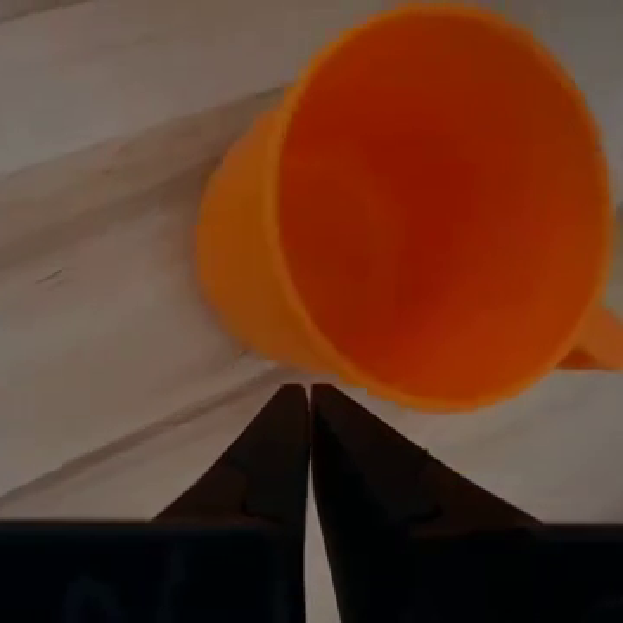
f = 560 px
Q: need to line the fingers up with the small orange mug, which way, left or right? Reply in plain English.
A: Right.
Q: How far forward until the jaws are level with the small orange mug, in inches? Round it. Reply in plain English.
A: 3 in along the approach axis.
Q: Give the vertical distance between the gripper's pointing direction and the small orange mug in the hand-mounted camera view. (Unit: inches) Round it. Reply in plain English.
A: 1 in up in the tool frame.
